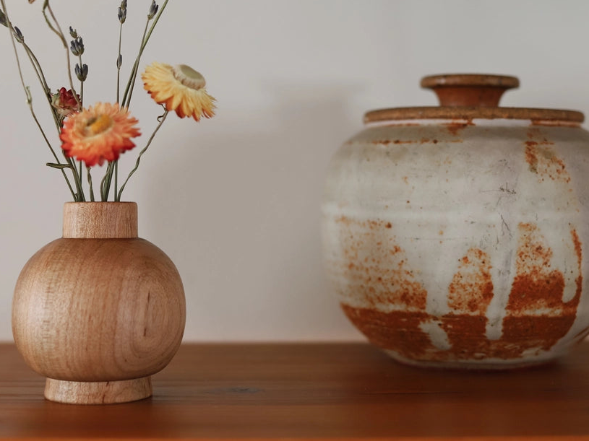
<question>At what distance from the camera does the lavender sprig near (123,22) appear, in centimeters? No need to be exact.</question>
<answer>It's roughly 74 cm from the lens.</answer>
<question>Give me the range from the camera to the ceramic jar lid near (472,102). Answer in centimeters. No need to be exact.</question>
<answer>Around 75 cm.</answer>
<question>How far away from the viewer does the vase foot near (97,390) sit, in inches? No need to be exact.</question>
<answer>It's about 26 in away.</answer>
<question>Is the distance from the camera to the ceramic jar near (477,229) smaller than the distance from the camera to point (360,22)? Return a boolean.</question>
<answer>true</answer>
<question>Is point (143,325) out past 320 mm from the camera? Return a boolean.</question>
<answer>true</answer>
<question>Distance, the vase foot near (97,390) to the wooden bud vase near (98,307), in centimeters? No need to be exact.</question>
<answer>Straight line: 5 cm.</answer>
